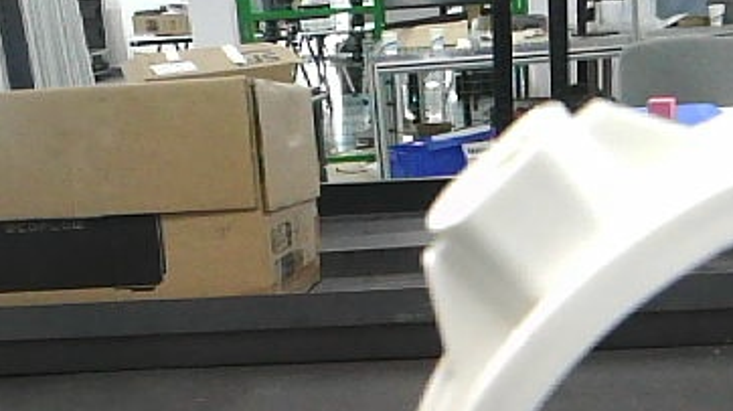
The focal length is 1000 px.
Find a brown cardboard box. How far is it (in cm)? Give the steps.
Pixel: (169, 191)
Edges: (60, 89), (74, 301)
Apparent size = sqrt((74 - 60)**2 + (301 - 89)**2) = 212 px
True size ~ 21.5 cm
Depth = focal length * true size / apparent size = 1000 * 21.5 / 212 = 101.4 cm
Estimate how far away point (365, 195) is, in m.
1.769
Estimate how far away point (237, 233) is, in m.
1.005
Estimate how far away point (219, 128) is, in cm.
97.8
